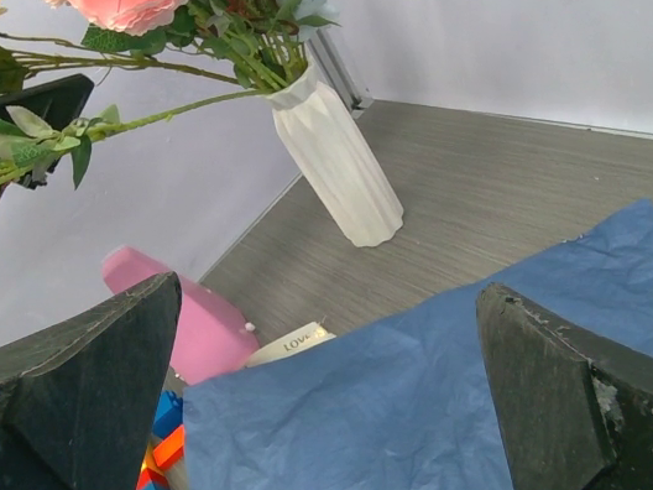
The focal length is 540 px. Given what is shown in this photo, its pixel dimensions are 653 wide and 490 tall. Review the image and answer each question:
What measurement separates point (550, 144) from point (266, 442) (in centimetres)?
47.9

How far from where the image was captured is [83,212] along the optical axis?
0.752 meters

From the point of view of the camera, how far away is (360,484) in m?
0.478

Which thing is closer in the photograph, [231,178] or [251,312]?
[251,312]

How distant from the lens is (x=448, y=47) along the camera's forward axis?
0.720 meters

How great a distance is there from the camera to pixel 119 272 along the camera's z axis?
0.546 m

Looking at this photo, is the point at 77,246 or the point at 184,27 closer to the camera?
the point at 184,27

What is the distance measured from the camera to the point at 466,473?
0.446 m

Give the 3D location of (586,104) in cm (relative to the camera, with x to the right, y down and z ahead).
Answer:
(31.4, -17.0, 63.3)

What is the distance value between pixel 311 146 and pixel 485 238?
0.222 metres

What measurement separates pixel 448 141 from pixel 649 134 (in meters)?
0.248

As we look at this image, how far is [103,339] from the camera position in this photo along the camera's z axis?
0.103 m

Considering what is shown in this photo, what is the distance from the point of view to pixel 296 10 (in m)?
0.461

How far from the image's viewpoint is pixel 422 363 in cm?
53.4

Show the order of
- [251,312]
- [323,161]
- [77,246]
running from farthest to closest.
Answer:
[77,246] → [251,312] → [323,161]

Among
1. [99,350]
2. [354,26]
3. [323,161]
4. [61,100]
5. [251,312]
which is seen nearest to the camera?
[99,350]

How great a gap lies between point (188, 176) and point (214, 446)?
1.414 ft

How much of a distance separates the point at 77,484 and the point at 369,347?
0.492m

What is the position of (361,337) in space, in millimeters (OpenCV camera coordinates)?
(39, 100, 588)

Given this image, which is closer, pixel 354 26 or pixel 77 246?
pixel 77 246

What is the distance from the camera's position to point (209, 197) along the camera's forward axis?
2.843 feet

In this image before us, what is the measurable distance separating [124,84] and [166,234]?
231 mm

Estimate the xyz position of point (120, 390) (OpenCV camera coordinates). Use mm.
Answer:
(-43, 30, 113)
